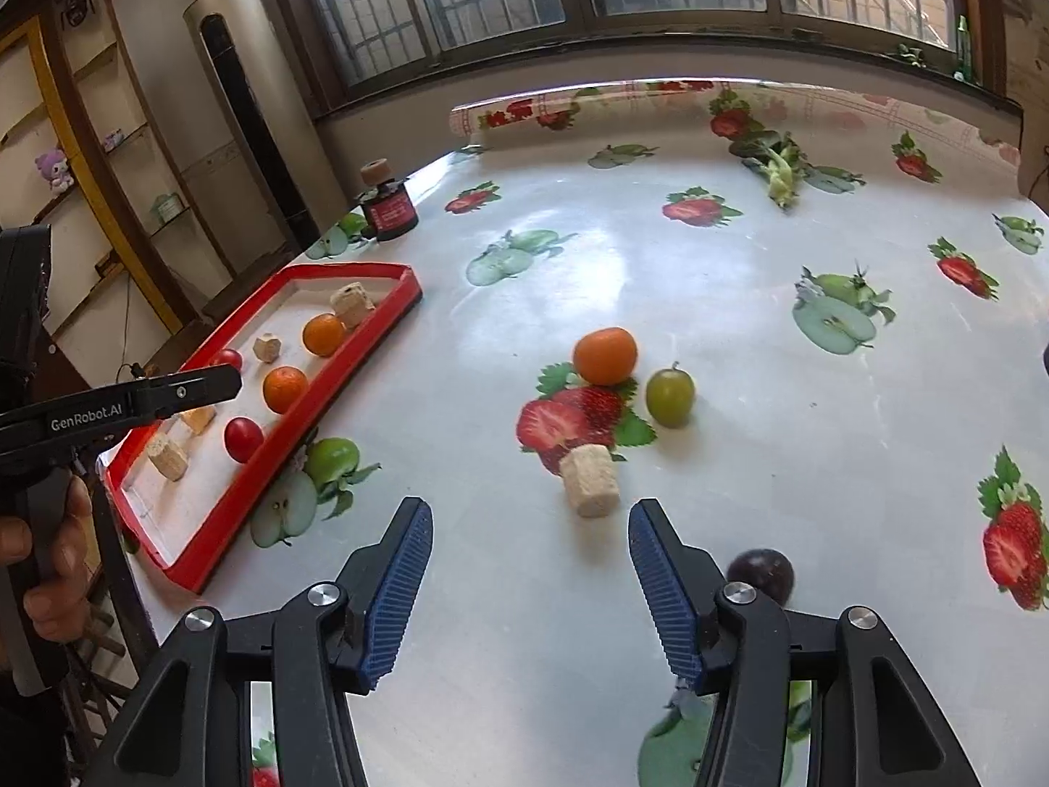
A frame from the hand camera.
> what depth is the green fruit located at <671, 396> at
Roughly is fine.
21 cm
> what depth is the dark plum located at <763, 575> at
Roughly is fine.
14 cm
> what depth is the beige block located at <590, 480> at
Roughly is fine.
18 cm
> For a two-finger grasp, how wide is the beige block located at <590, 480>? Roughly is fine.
2 cm
